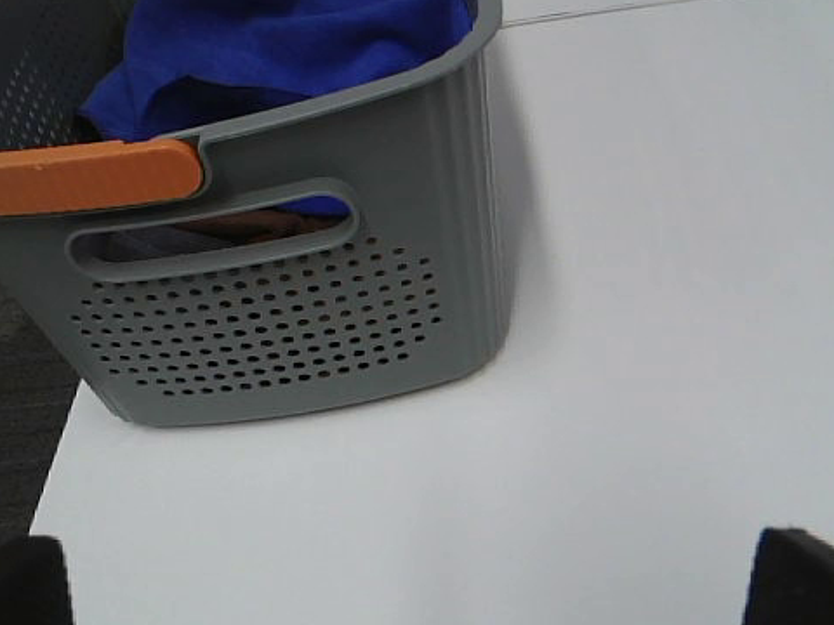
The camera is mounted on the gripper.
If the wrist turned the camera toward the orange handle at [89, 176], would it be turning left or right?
left
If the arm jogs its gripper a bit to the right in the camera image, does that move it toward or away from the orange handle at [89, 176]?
away from
